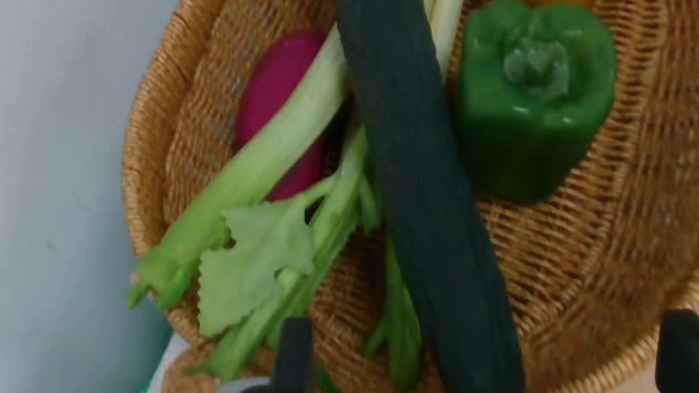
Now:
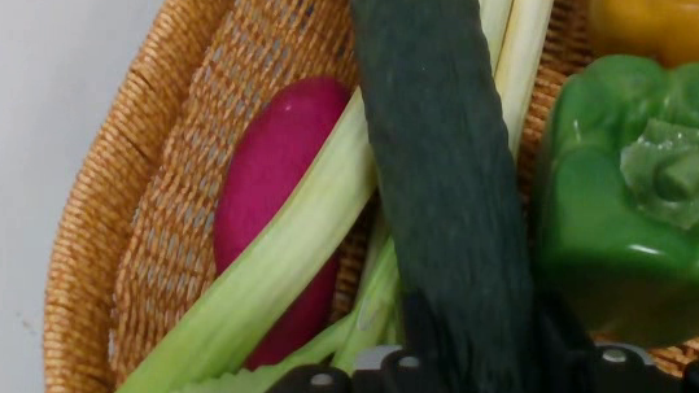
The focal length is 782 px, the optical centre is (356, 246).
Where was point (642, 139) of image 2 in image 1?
[517, 50]
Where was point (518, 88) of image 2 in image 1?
[445, 32]
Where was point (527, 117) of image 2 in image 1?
[451, 57]
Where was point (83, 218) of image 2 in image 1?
[145, 114]
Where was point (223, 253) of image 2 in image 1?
[242, 142]
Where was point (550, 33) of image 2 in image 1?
[467, 1]
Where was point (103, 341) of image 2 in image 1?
[160, 201]
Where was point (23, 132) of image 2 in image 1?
[61, 81]
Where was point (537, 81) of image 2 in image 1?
[458, 34]
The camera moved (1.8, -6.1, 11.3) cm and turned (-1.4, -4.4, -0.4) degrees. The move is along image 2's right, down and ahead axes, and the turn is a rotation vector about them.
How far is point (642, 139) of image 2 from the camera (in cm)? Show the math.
Match in image 1: (517, 50)
Lens distortion: small
With the camera's turn undone = (517, 50) rotated by (1.4, 4.4, 0.4) degrees = (583, 27)
Disparity in y = 27 - 139 = -112 px
Pixels from centre = 27 - 246 = -219 px
Depth = (focal length × move down - pixels from centre × move ahead) / disparity = (782 × (-6.1) - (-219) × 11.3) / (-112) = (-4770.2 - (-2474.7)) / (-112) = -2295.5 / (-112) = 20.5 cm
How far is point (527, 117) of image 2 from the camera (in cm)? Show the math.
Match in image 1: (451, 57)
Lens distortion: small
With the camera's turn undone = (451, 57) rotated by (1.4, 4.4, 0.4) degrees = (515, 35)
Disparity in y = 35 - 117 = -82 px
Pixels from centre = 35 - 246 = -211 px
Depth = (focal length × move down - pixels from centre × move ahead) / disparity = (782 × (-6.1) - (-211) × 11.3) / (-82) = (-4770.2 - (-2384.3)) / (-82) = -2385.9 / (-82) = 29.1 cm
